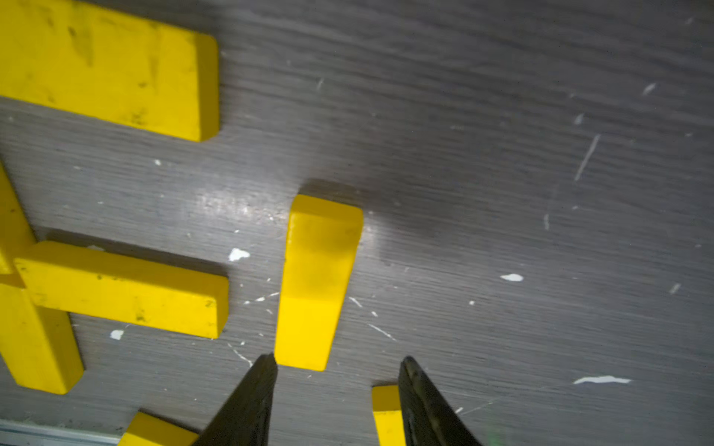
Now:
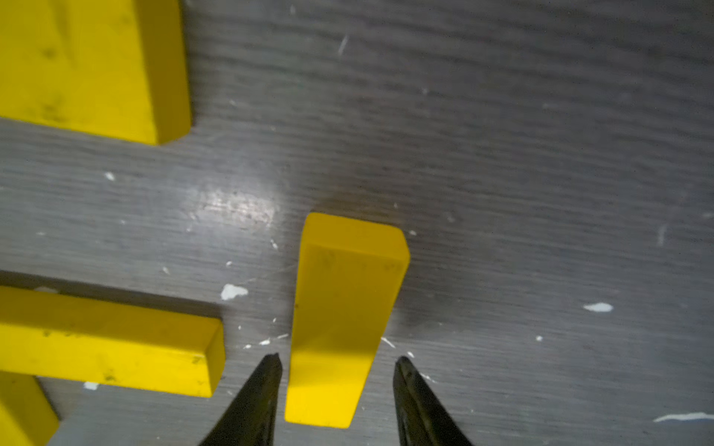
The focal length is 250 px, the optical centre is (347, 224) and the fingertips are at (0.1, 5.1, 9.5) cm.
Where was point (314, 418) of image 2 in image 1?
[296, 361]
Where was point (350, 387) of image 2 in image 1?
[323, 335]
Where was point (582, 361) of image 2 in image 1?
[507, 324]
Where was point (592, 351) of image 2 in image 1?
[514, 315]
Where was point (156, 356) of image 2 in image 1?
[179, 299]
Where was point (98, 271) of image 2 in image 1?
[138, 234]
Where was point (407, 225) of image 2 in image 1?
[366, 207]
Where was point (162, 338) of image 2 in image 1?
[184, 286]
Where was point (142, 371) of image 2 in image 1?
[167, 312]
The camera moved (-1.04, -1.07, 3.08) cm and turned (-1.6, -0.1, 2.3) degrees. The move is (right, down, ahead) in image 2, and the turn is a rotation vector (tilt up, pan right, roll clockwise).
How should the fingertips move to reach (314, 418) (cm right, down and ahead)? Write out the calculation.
In image 1: (296, 361)
Lens distortion: small
With the camera's turn undone = (296, 361) rotated by (1.6, 0.1, -2.3) degrees = (303, 354)
Disparity in y = 354 - 418 = -64 px
Pixels from centre = 354 - 224 = 130 px
Depth = (focal length × move down - pixels from centre × move ahead) / disparity = (250 × (-1.07) - 130 × 3.08) / (-64) = (-267.5 - 400.4) / (-64) = -667.9 / (-64) = 10.4 cm
Right of the camera ≈ -1.4 cm
Down from the camera ≈ 7.5 cm
Offset = (right, down, depth) - fingertips = (-1.4, 7.5, 10.4) - (0.1, 5.1, 9.5) = (-1.5, 2.4, 0.9) cm
Would closing now pinch that exact spot? no
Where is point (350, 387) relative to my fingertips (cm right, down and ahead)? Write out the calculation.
In image 1: (323, 335)
Lens distortion: small
With the camera's turn undone = (323, 335) rotated by (1.6, 0.1, -2.3) degrees = (328, 328)
Disparity in y = 328 - 387 = -59 px
Pixels from centre = 328 - 224 = 104 px
Depth = (focal length × move down - pixels from centre × move ahead) / disparity = (250 × (-1.07) - 104 × 3.08) / (-59) = (-267.5 - 320.32) / (-59) = -587.82 / (-59) = 10.0 cm
Right of the camera ≈ 0.1 cm
Down from the camera ≈ 6.1 cm
Offset = (right, down, depth) - fingertips = (0.1, 6.1, 10.0) - (0.1, 5.1, 9.5) = (0.0, 1.0, 0.5) cm
Would closing now pinch that exact spot? maybe
